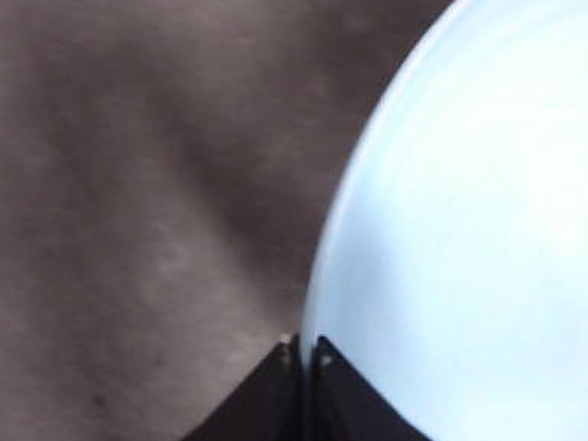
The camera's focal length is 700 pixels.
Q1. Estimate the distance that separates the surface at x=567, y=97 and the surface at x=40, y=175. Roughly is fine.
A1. about 9in

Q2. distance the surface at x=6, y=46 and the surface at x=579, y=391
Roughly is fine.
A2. about 11in

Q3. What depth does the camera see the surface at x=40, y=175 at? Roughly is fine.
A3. about 12in

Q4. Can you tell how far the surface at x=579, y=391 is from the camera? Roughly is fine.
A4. about 7in

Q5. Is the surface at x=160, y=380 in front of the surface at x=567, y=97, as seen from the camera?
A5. no

